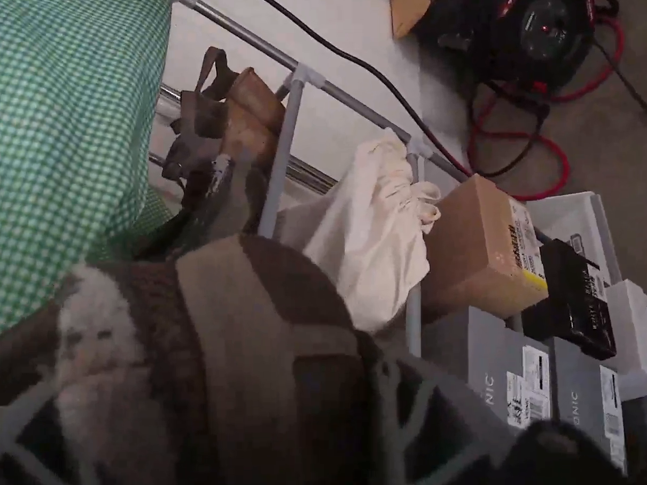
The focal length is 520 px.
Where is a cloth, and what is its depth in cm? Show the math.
Pixel: (362, 231)
Edge pixels: (334, 186), (418, 283)
Size in the image = √((418 - 334)² + (283 - 186)²) = 128 px
Real size ≈ 12.8 cm
Depth = focal length × real size / size in the image = 520 × 12.8 / 128 = 52.0 cm
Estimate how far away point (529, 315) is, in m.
0.60
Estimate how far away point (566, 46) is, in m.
1.14
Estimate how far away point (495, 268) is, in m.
0.53
